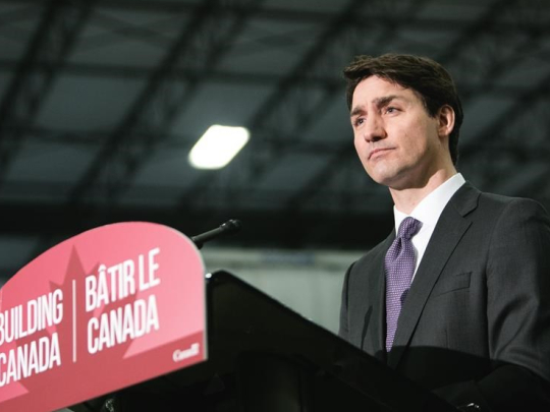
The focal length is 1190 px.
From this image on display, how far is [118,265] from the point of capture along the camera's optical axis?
1.73 meters

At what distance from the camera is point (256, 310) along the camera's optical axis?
5.60 ft

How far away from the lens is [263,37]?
15.6m

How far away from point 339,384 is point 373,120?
2.34 feet

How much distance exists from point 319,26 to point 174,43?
1.89 meters

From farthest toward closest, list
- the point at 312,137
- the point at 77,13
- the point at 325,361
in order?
the point at 312,137
the point at 77,13
the point at 325,361

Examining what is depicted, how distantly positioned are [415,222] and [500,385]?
0.53 meters

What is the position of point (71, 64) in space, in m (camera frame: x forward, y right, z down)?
(15.33, -2.62, -1.83)

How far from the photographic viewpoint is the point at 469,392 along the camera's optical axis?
1973 mm

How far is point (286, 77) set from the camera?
16698mm

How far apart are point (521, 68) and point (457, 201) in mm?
15475

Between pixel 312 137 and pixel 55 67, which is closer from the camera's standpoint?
pixel 55 67

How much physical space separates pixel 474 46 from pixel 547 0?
1371mm

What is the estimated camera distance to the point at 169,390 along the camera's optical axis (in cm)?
201

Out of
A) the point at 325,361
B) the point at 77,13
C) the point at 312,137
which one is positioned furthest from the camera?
the point at 312,137

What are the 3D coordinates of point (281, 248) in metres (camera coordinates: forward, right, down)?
(21.08, 0.12, 0.76)

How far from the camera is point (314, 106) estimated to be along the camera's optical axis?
1747cm

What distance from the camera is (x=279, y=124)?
58.3 ft

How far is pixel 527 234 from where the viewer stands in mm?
2203

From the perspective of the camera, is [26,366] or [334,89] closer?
[26,366]

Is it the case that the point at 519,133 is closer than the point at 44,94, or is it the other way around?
the point at 44,94

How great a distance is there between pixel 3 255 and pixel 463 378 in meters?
19.5

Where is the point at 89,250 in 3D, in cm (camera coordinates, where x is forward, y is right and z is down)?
(179, -28, 7)
